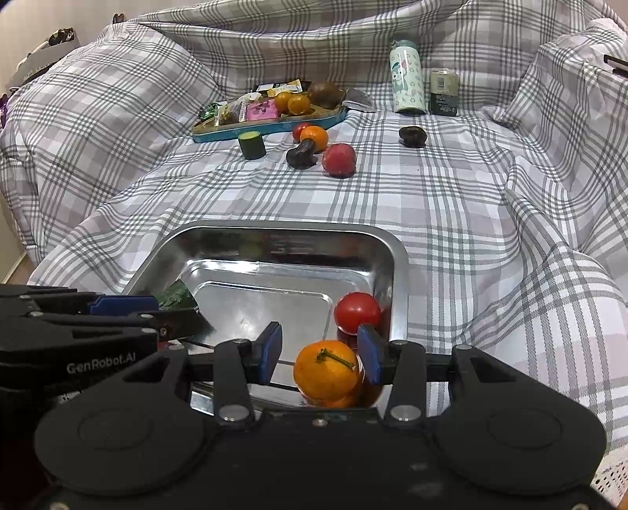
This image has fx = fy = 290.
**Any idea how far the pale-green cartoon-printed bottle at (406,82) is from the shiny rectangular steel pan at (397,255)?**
Around 426 millimetres.

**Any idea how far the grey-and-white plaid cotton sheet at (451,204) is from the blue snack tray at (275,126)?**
Around 336 millimetres.

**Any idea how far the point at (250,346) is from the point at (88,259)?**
Around 271 millimetres.

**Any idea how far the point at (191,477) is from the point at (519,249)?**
Around 269 millimetres.

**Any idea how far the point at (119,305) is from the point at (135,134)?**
Around 458 millimetres.

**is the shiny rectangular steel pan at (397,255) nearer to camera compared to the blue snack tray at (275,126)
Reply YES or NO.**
YES.

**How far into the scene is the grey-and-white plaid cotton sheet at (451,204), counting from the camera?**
Around 291 millimetres.

